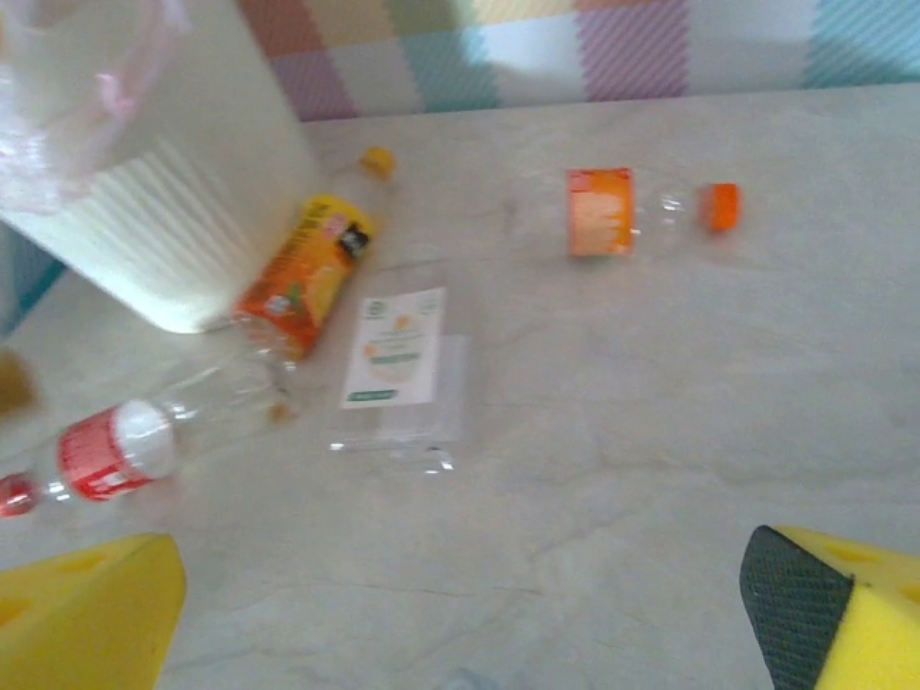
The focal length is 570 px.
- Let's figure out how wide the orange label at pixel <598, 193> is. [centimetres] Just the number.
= 4.1
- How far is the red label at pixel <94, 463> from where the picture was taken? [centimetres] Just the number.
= 38.1
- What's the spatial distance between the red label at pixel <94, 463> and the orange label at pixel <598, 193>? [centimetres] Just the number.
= 38.6
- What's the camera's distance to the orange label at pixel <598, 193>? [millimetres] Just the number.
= 373
